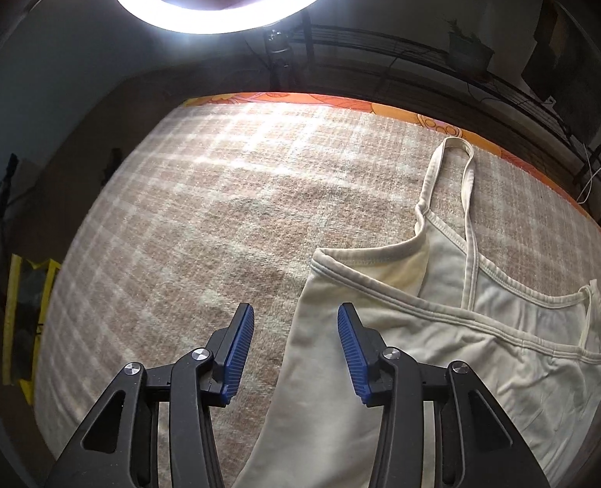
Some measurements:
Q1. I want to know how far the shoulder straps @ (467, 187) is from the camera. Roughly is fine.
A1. Measured from the camera, the shoulder straps @ (467, 187) is 16 centimetres away.

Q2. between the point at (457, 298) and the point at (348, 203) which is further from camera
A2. Given the point at (457, 298) and the point at (348, 203), the farther one from the lens is the point at (348, 203).

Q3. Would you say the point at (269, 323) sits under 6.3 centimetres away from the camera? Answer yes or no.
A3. no

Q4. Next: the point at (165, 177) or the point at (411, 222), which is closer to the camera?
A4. When the point at (165, 177) and the point at (411, 222) are compared by distance to the camera, the closer is the point at (411, 222).

